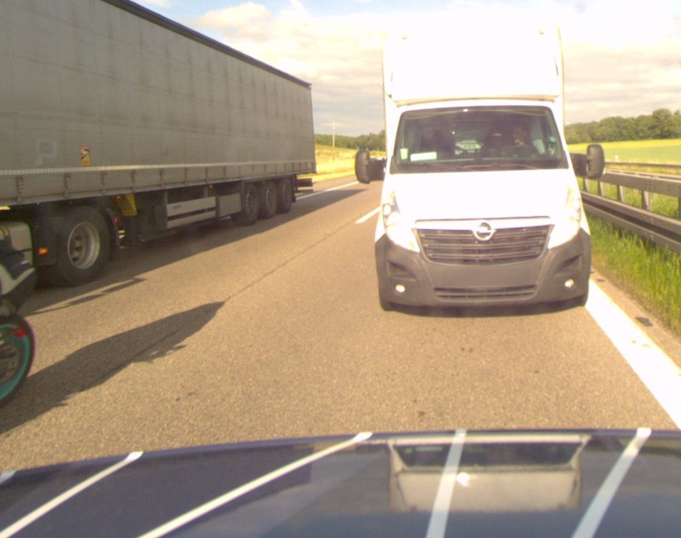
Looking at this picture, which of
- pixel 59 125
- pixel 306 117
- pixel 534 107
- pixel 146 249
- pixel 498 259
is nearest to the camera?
pixel 498 259

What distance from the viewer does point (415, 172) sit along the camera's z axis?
5.34 metres

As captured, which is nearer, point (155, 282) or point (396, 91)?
point (396, 91)

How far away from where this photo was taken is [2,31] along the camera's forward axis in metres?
6.34

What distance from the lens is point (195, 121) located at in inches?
409

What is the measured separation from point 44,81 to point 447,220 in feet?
17.1

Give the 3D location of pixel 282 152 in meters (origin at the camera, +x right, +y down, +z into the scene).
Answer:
(-1.48, -3.15, 15.08)

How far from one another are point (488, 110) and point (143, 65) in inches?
228

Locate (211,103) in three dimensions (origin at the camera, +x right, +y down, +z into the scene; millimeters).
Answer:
(-2459, -3263, 11103)

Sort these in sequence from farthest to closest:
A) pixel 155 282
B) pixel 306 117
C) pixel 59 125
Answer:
pixel 306 117 → pixel 155 282 → pixel 59 125

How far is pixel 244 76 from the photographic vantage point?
12711 mm

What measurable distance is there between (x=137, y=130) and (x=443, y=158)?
15.8 ft

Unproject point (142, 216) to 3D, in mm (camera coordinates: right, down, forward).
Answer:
(-3189, -953, 10116)

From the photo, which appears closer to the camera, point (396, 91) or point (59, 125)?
point (396, 91)

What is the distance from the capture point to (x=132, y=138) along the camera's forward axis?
28.4 ft

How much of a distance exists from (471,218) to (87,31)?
19.4 ft

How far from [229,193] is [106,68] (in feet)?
16.2

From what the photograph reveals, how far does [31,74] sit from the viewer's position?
6732 millimetres

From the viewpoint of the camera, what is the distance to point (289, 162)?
15.7m

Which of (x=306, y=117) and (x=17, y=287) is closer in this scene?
(x=17, y=287)

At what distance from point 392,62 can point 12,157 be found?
4173 mm

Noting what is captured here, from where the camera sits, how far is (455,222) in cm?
468

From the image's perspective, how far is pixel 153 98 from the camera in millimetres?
9114
